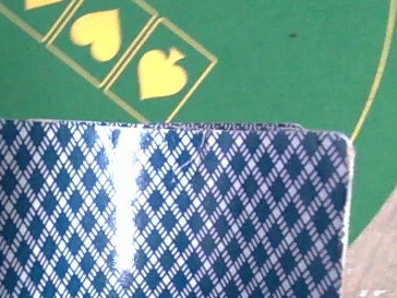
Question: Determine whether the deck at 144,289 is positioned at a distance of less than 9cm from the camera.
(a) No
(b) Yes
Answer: b

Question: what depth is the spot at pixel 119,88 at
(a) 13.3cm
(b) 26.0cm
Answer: b

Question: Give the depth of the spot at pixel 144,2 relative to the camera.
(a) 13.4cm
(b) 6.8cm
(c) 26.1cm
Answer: c

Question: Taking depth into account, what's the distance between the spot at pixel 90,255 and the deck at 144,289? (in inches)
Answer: 0.4in

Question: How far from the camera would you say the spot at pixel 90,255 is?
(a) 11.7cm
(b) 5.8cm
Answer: b

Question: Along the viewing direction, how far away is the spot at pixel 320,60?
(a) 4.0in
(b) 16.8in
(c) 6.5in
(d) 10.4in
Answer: d

